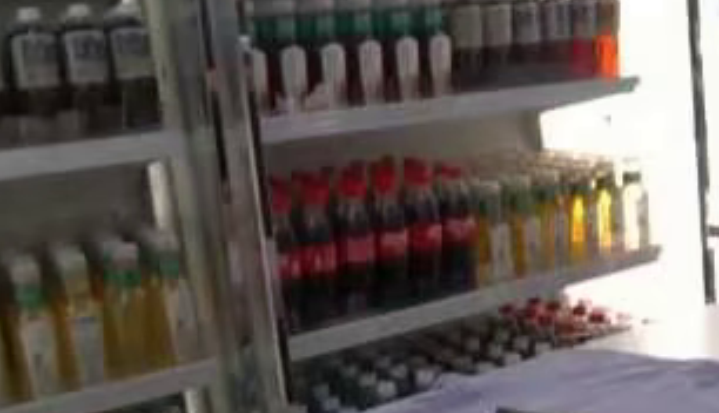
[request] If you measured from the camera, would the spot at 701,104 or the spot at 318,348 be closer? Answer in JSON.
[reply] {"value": "spot at 318,348"}
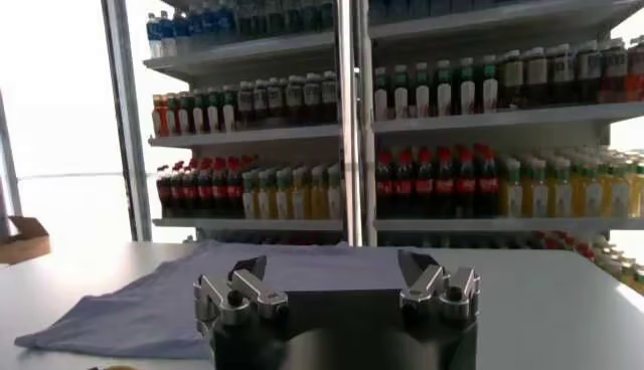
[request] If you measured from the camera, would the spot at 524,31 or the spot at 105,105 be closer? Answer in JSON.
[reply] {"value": "spot at 524,31"}
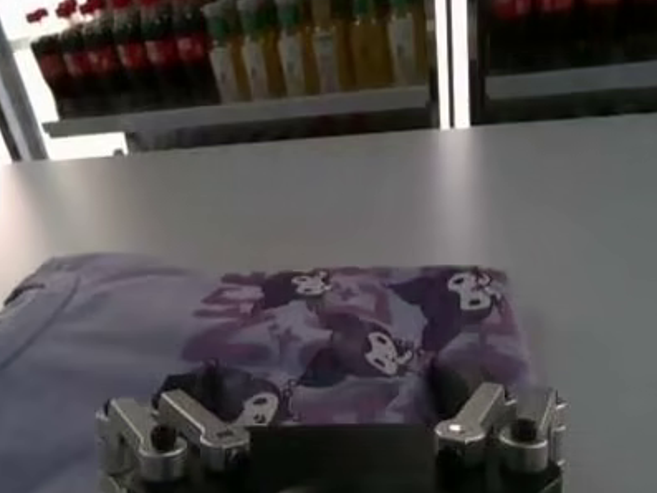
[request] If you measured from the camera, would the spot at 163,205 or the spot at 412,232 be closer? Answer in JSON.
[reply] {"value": "spot at 412,232"}
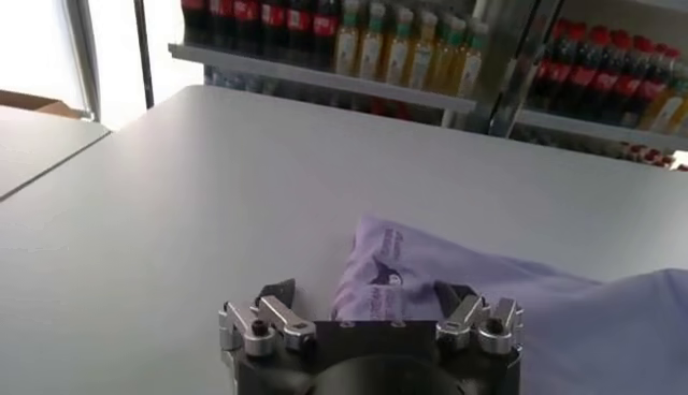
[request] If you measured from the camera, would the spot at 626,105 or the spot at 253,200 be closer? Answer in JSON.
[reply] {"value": "spot at 253,200"}
